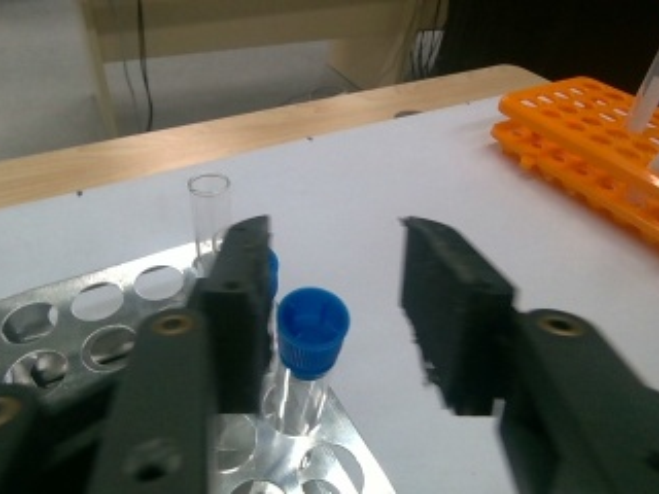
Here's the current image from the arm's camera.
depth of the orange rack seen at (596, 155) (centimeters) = 34.8
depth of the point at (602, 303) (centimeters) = 29.7
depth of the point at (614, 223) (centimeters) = 36.2
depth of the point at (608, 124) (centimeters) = 37.9
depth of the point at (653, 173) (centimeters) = 32.7
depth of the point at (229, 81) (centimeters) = 203.2
